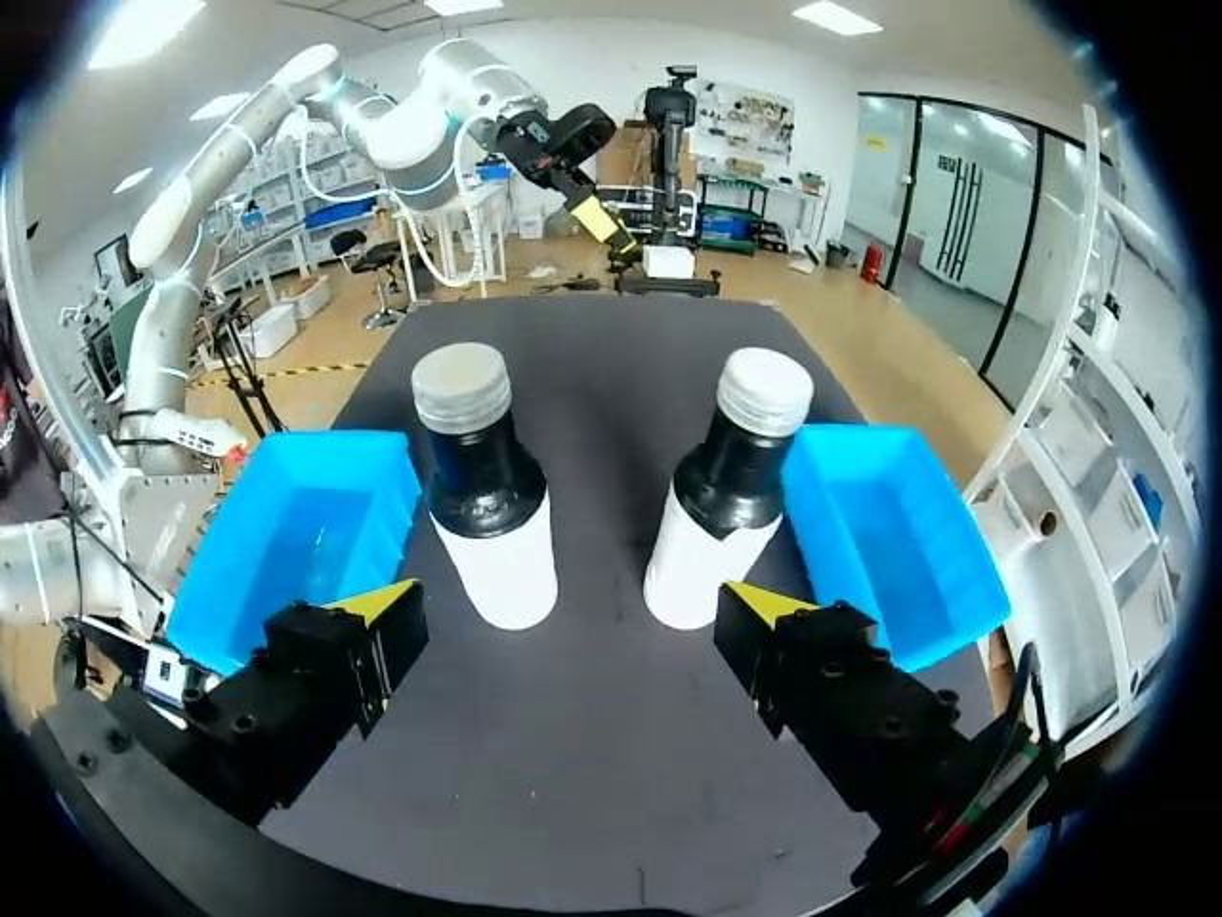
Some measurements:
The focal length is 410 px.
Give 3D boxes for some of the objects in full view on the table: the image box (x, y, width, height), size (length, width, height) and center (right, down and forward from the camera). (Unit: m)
- black and white bottle: [411, 342, 147, 288]; [0.053, 0.052, 0.196]; [-0.061, 0.044, 0.210] m
- black and white bottle: [643, 348, 170, 282]; [0.052, 0.050, 0.197]; [0.055, 0.044, 0.218] m

